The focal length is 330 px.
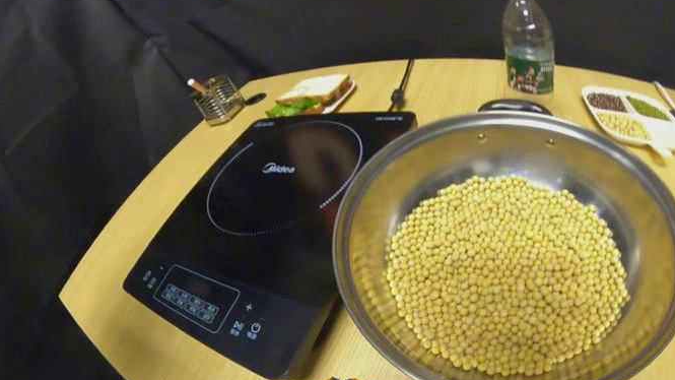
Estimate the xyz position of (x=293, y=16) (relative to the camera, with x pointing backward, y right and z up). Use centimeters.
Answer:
(-74.2, -10.2, 50.9)

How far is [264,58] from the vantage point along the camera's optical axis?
845 mm

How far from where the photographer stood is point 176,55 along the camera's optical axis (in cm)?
78.7

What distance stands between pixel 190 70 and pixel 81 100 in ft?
1.162

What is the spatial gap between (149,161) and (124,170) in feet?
0.335

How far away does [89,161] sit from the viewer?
900mm

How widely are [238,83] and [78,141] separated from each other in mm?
559

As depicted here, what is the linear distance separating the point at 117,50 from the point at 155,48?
0.118 metres

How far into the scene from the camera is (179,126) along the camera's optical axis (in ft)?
3.106

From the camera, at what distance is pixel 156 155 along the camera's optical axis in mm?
992

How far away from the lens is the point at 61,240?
35.03 inches

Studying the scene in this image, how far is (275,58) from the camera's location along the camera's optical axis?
845 millimetres

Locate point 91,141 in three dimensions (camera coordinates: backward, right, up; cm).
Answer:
(-86.3, -77.3, 23.5)

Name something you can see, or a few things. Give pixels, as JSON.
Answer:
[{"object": "black induction cooktop", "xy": [273, 222]}, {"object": "plate", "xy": [339, 101]}, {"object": "water bottle", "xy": [527, 40]}, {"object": "cable", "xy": [400, 89]}, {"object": "small metal holder", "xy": [216, 99]}, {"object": "steel pot", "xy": [514, 262]}]

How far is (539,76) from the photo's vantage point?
0.317m
